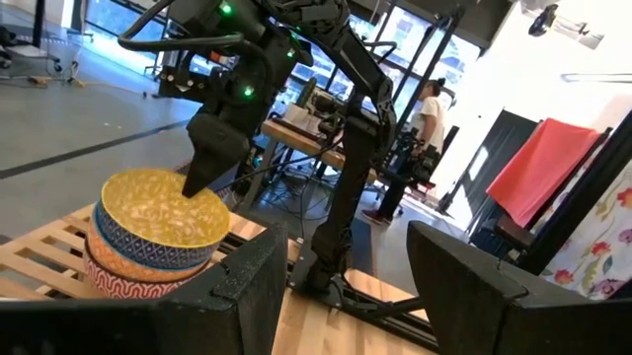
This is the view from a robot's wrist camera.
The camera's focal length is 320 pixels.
How far forward until the jaws are level with the yellow patterned bowl at (163, 228)? Reply in plain English.

20.8 cm or so.

In which lateral direction, left or right, does the yellow patterned bowl at (163, 228) sit relative to the gripper? Reply in plain English.

Left.

